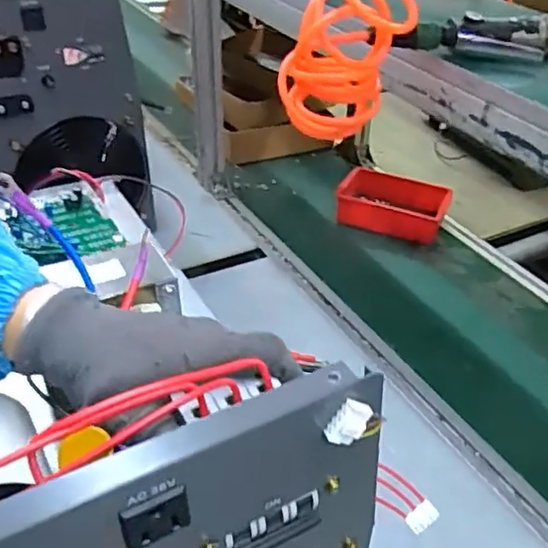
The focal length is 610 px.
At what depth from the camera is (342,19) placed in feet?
1.873

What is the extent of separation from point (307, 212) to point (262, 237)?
0.118m

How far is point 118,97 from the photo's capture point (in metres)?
0.915

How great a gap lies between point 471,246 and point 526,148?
0.515 metres

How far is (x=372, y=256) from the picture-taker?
102.4 centimetres

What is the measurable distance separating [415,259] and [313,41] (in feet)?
1.693

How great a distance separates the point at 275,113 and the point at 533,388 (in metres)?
0.741

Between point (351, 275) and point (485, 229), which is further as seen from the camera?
point (485, 229)

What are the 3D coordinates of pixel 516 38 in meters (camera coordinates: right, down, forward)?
(0.253, -0.242, 0.625)

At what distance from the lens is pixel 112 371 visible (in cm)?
31.7

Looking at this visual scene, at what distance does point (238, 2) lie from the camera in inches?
38.38

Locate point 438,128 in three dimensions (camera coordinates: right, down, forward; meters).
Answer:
(0.391, -0.337, 1.422)

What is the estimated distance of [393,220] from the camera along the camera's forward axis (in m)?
1.057

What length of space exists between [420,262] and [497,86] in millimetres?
477

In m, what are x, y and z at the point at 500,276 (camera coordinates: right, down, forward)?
(0.383, 0.005, 0.992)

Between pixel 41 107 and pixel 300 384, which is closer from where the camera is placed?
pixel 300 384

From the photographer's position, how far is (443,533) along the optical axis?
618 millimetres

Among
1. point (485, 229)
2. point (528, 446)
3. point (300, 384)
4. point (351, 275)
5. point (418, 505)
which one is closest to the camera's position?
point (300, 384)

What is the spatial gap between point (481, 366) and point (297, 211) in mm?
473

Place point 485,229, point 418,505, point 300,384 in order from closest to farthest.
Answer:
point 300,384 → point 418,505 → point 485,229

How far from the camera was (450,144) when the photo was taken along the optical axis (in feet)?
4.488

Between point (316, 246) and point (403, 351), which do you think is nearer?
point (403, 351)

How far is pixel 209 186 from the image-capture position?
1.181 m
